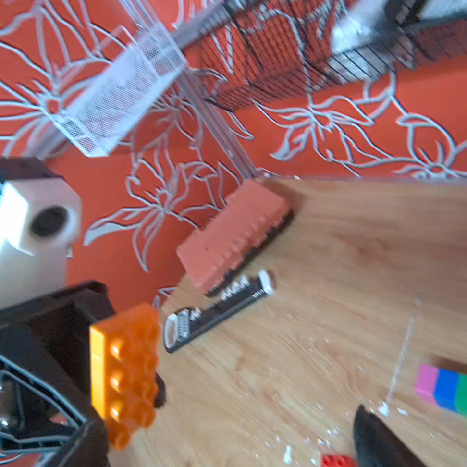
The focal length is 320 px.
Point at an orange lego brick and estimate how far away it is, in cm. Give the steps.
Position in the image: (123, 337)
Endpoints: (91, 377), (155, 377)
Size in the image = 155 - 91 = 64 px
True size ≈ 2.7 cm
Distance from the camera = focal length × true size / size in the image = 320 × 2.7 / 64 = 13.5 cm
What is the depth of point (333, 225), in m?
0.653
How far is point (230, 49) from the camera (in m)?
0.661
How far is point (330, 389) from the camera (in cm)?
45.8
